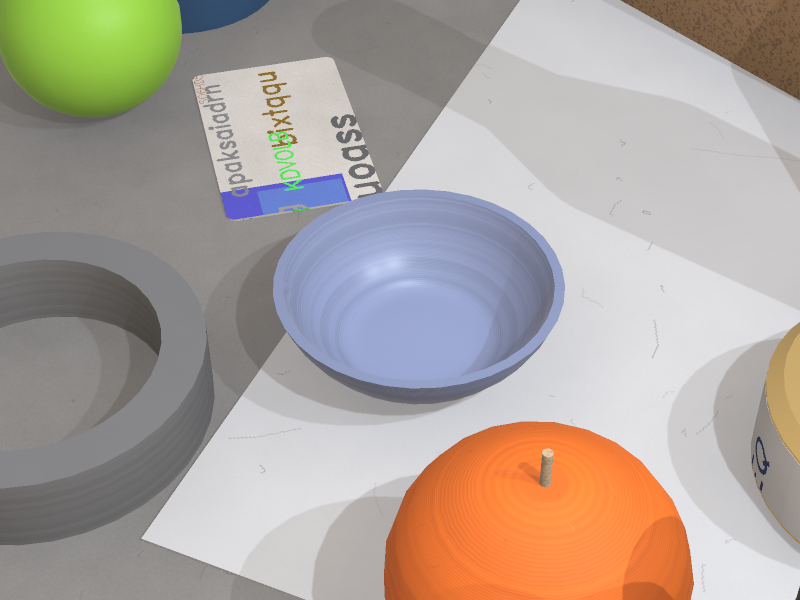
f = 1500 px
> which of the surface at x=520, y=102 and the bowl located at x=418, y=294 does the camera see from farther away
The surface at x=520, y=102.
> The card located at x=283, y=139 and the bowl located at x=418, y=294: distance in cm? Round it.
10 centimetres.
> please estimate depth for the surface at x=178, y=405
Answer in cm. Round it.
41 centimetres.
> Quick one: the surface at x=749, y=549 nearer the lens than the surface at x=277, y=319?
Yes.
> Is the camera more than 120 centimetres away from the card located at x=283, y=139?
No.
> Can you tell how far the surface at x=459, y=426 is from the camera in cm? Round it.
43 centimetres.
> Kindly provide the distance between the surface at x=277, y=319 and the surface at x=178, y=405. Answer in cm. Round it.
7 centimetres.
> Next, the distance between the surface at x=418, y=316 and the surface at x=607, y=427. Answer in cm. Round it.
7 centimetres.
